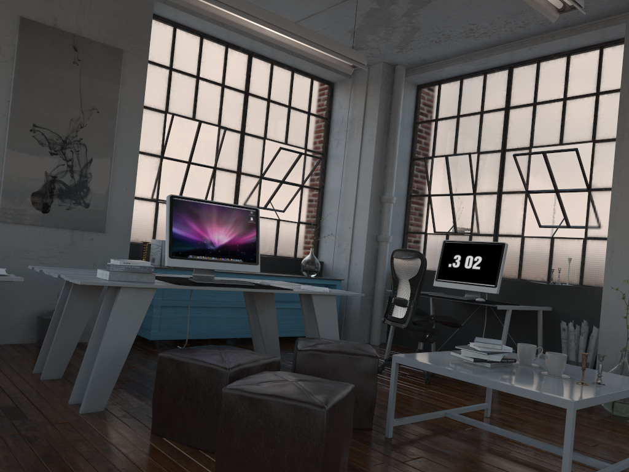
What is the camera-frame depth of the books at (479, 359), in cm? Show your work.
Edge pixels: (450, 353), (515, 362)
Actual size across the line of sight ≈ 35.6 cm
Apparent size = √((515 - 450)² + (362 - 353)²) = 66 px
Focal length ≈ 540 px
Depth = focal length · actual size / apparent size = 540 · 35.6 / 66 = 291.3 cm
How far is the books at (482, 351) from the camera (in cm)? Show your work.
Edge pixels: (455, 347), (513, 352)
Actual size across the line of sight ≈ 31.4 cm
Apparent size = √((513 - 455)² + (352 - 347)²) = 58 px
Depth = focal length · actual size / apparent size = 540 · 31.4 / 58 = 292.3 cm
